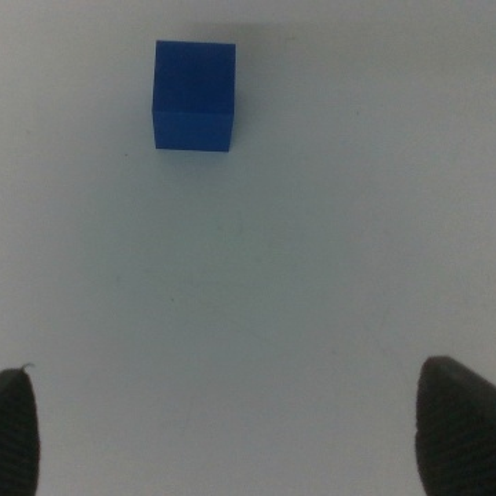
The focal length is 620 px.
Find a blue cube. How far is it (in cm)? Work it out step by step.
Location: (193, 94)
Edges: (191, 149), (196, 43)
Span in the image = √((196 − 191)² + (149 − 43)²) = 106 px
True span ≈ 6.5 cm
Distance = focal length × true span ÷ span in the image = 620 × 6.5 ÷ 106 = 38.0 cm
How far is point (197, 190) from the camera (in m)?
0.407
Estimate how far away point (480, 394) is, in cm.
9.8
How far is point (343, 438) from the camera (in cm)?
36.7
